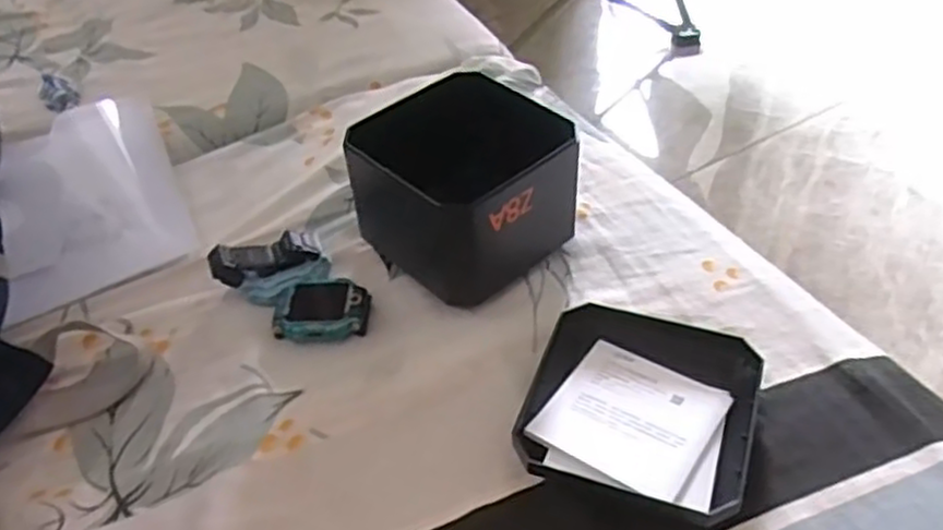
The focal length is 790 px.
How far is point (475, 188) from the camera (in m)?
0.43
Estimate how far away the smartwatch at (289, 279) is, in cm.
46.2
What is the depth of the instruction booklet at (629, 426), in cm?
38.6
